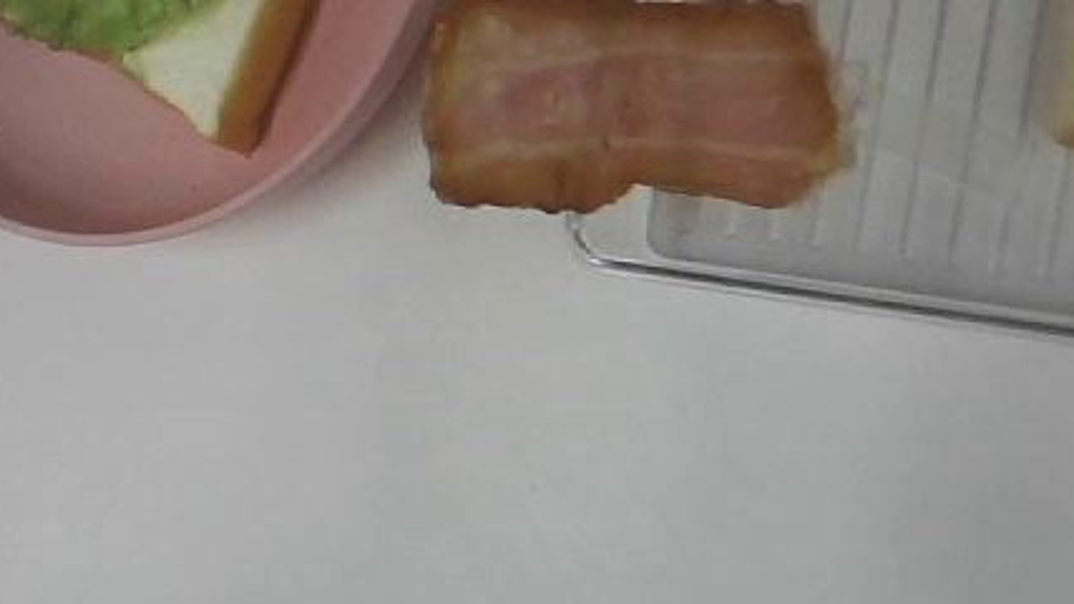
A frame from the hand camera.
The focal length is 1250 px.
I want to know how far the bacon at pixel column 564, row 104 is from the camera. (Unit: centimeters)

26.3 centimeters

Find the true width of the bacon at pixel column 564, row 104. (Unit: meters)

0.042 meters

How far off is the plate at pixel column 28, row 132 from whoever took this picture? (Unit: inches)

14.8 inches

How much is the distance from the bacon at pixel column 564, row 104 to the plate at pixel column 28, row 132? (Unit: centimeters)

19.4 centimeters

